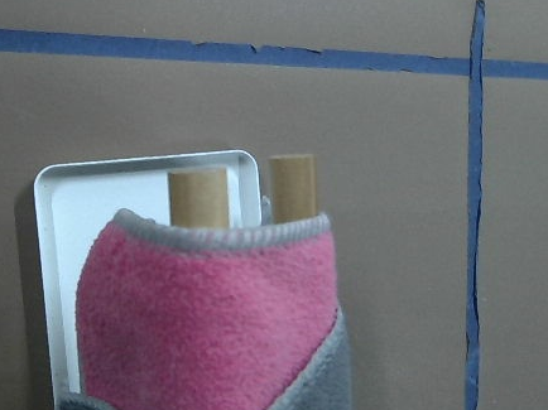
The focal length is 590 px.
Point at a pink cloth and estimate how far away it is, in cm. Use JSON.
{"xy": [193, 336], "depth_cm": 15.2}
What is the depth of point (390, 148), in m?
0.319
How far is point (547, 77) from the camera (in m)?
0.348
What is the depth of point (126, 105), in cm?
27.6
